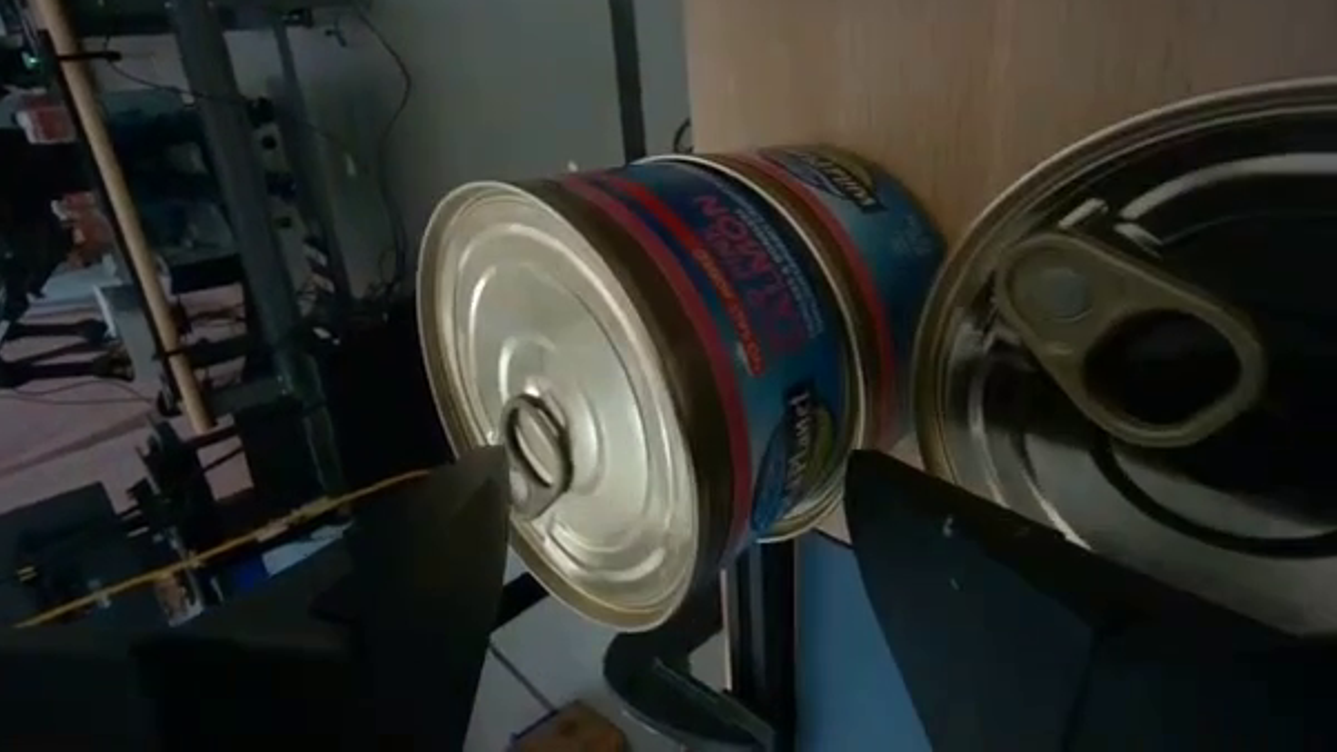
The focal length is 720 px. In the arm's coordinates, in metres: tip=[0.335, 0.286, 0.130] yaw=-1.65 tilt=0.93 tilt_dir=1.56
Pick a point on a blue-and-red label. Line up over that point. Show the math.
Blue-and-red label: at (773, 330)
Where the gripper would land: (698, 484)
Offset right in the image ≈ 0.000 m
Offset up in the image ≈ 0.022 m
Image right, in the arm's axes = (cos(yaw), sin(yaw)) = (cos(-1.65), sin(-1.65)) = (-0.079, -0.997)
Image up, in the arm's axes = (-sin(yaw), cos(yaw)) = (0.997, -0.079)
Move = offset right × image right + offset up × image up = 0.000 × (-0.079, -0.997) + 0.022 × (0.997, -0.079) = (0.022, -0.002) m
Goal = tip + move = (0.335, 0.286) + (0.022, -0.002) = (0.357, 0.284) m
Length of the move = √(0.022² + (-0.002)²) = 0.022 m
Lined up before moving (within 0.02 m)? 0.022 ≥ 0.02, so no
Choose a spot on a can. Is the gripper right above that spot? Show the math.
Can: at (635, 341)
Where the gripper would land: (698, 484)
Offset right in the image ≈ -0.004 m
Offset up in the image ≈ 0.025 m
Image right, in the arm's axes = (cos(yaw), sin(yaw)) = (cos(-1.65), sin(-1.65)) = (-0.079, -0.997)
Image up, in the arm's axes = (-sin(yaw), cos(yaw)) = (0.997, -0.079)
Move = offset right × image right + offset up × image up = -0.004 × (-0.079, -0.997) + 0.025 × (0.997, -0.079) = (0.025, 0.002) m
Goal = tip + move = (0.335, 0.286) + (0.025, 0.002) = (0.360, 0.288) m
Length of the move = √(0.025² + 0.002²) = 0.025 m
Lined up (within 0.02 m)? 0.025 ≥ 0.02, so no
